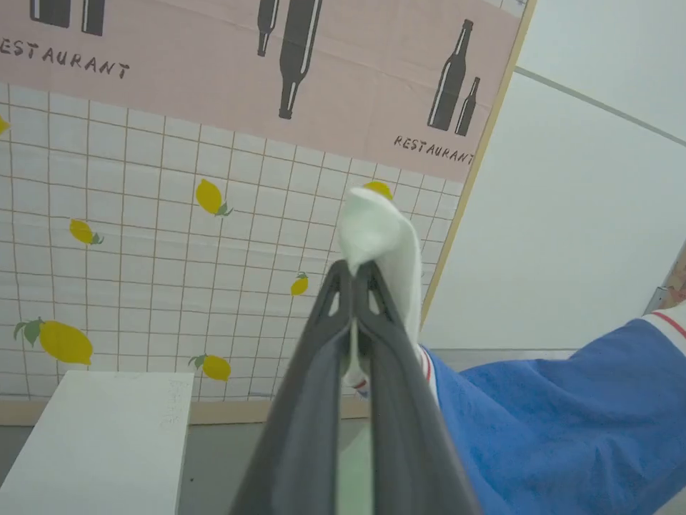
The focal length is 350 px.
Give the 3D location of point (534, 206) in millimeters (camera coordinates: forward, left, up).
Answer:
(992, -547, 148)

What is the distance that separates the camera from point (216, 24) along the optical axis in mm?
467

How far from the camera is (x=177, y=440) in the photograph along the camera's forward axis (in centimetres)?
55.5

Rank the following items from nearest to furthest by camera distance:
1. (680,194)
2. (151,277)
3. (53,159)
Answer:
(53,159)
(151,277)
(680,194)

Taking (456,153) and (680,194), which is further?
(680,194)

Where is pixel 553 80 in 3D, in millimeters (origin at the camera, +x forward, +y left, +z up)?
(843, -524, 441)

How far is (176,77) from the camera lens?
18.88 inches

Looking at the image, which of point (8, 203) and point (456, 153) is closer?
point (8, 203)

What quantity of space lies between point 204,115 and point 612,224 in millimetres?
1255

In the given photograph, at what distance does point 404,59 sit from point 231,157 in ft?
1.068

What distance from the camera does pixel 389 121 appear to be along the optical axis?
59.6 cm

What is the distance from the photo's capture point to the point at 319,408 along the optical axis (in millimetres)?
64

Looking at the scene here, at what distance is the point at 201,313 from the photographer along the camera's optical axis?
2.121 feet

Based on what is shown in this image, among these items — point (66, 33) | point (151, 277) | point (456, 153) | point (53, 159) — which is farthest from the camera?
point (456, 153)

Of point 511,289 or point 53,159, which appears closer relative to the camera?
point 53,159

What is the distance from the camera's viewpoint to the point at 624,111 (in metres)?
0.949

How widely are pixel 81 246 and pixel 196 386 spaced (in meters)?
0.349

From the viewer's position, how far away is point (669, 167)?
1.095m

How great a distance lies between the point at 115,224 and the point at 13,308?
0.227 m

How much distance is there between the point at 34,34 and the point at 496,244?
1.061 m

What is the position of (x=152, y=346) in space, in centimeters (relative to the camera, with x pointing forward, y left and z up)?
(64.6, 35.5, -16.5)

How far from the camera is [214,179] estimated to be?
55.3 centimetres

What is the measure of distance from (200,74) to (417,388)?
0.556 meters
